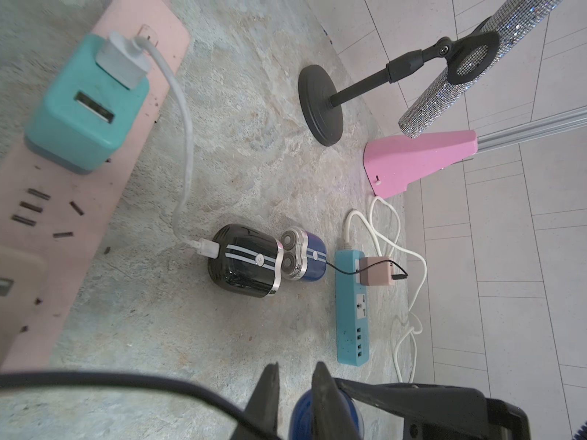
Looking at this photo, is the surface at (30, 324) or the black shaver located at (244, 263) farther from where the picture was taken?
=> black shaver located at (244, 263)
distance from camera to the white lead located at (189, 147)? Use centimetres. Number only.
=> 19.2
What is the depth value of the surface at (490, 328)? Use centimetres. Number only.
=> 59.8
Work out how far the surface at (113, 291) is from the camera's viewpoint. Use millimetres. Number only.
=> 148
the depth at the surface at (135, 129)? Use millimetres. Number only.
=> 169
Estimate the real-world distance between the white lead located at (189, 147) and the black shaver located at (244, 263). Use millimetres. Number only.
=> 95
